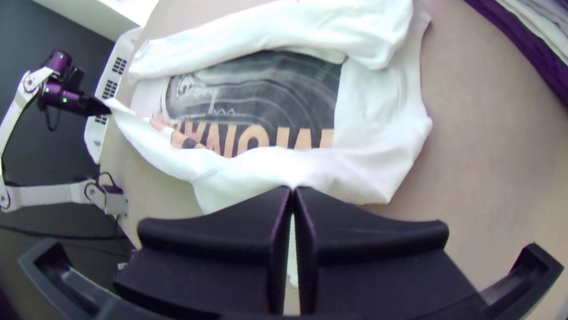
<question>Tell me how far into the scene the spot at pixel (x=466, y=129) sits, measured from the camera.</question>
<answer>approx. 6.6 in</answer>
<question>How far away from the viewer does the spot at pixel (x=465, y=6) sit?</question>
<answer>approx. 6.3 in</answer>
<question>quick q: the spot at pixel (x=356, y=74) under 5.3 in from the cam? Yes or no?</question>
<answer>no</answer>
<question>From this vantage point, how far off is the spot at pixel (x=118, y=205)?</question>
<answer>approx. 17.3 in</answer>
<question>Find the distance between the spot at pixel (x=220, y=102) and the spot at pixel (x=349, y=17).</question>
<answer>approx. 8.6 in</answer>
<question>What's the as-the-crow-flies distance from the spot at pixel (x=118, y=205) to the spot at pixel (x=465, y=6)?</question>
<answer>approx. 30.7 in</answer>
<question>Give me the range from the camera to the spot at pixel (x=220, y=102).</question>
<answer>approx. 12.5 in</answer>
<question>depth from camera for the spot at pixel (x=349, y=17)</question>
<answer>approx. 7.7 in</answer>
